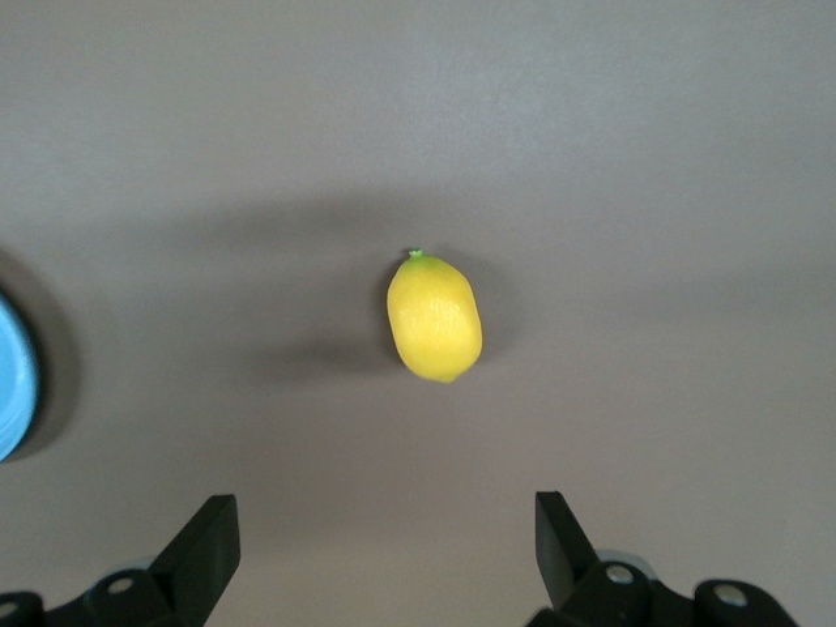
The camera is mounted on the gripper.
How far is the lemon at x=431, y=303 displaced sideways from the gripper fingers?
Answer: right by 0.7 inches
Question for the scene: gripper goes 2.8 inches ahead in its facing direction — is the lemon at x=431, y=303 still beyond it? Reply YES or NO.
Answer: YES
Would the blue plate at x=18, y=359 remain out ahead of the end effector after it moves 14 inches forward? Reply YES or NO.
Answer: NO
Where does the blue plate at x=18, y=359 sit laterally compared with the fingertips?
Answer: left by 11.3 inches
The lemon at x=431, y=303 - up or down from the tool axis in the wrist image?
Answer: up
